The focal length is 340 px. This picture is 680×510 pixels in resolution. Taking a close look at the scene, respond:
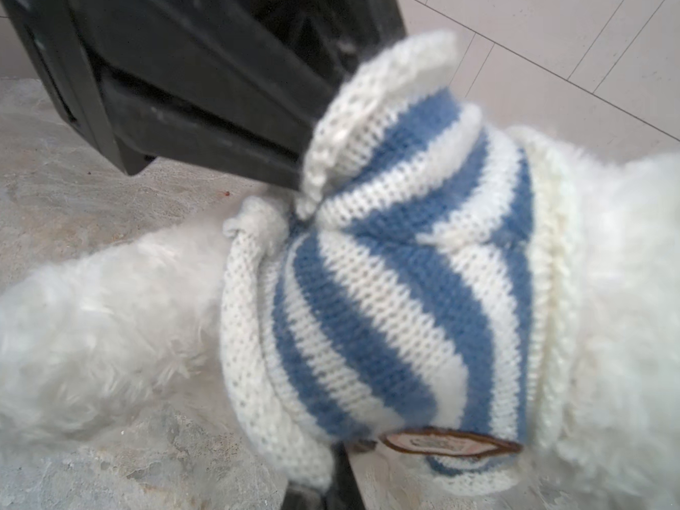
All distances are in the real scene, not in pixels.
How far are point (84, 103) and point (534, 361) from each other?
0.115 metres

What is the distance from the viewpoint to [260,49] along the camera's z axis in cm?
6.0

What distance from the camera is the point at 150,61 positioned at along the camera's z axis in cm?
6.2

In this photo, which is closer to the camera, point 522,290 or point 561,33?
point 522,290

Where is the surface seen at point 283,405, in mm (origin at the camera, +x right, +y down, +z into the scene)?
(-12, 30, 73)

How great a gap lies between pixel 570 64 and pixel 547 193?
0.566m

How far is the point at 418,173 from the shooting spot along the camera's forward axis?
0.066 metres

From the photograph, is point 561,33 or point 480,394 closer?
point 480,394

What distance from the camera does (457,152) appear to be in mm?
72

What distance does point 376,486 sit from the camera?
0.248 metres

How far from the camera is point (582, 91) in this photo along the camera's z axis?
0.507m

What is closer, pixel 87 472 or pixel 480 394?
pixel 480 394

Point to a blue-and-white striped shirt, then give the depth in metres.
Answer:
(371, 306), 0.065 metres

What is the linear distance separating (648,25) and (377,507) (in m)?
0.580

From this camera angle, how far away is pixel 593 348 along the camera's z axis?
69 mm

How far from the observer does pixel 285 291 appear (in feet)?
0.240

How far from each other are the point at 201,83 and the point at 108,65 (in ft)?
0.083

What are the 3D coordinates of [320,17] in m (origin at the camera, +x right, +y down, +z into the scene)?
(-0.006, -0.057, 0.091)
